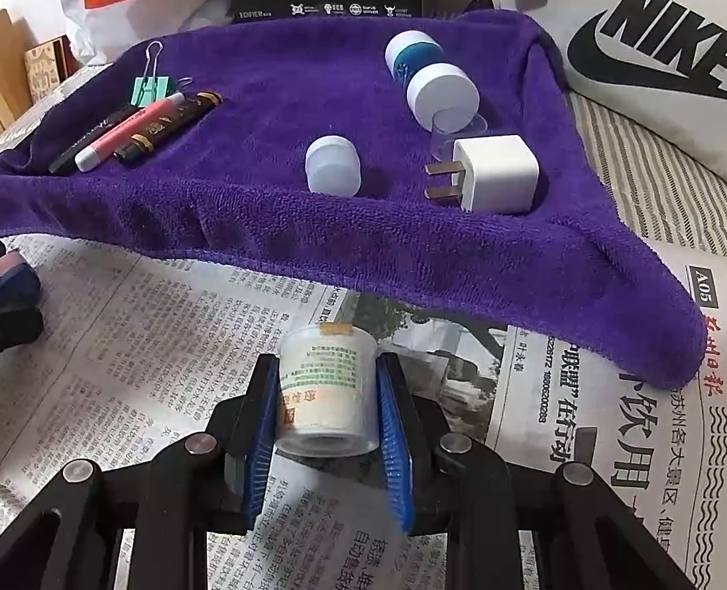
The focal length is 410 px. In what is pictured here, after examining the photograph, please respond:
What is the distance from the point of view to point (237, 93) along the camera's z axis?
0.247m

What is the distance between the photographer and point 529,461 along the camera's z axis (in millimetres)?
109

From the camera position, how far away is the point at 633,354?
0.379ft

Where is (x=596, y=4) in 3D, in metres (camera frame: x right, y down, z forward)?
(0.150, -0.173, 0.173)

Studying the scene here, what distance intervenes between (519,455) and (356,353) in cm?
6.0

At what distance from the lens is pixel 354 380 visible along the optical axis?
0.101 meters

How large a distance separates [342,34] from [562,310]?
24.4 centimetres

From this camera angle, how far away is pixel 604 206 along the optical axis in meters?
0.115

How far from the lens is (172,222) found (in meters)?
0.145

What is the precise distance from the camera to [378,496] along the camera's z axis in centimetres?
10.7

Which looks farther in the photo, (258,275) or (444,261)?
(258,275)

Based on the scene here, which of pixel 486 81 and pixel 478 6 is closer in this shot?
pixel 486 81

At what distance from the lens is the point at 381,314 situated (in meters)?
0.145

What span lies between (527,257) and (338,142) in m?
0.093

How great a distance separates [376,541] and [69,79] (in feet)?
1.872

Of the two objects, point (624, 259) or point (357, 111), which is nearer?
point (624, 259)

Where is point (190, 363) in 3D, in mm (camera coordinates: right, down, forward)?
(-61, 25, 135)

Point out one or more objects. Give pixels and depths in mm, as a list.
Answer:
- small white labelled bottle (328, 389): 97 mm
